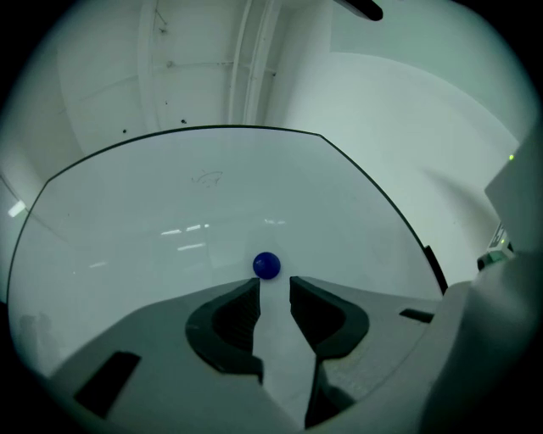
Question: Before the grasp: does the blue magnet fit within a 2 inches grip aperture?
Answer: yes

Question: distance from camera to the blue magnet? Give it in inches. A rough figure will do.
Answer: 5

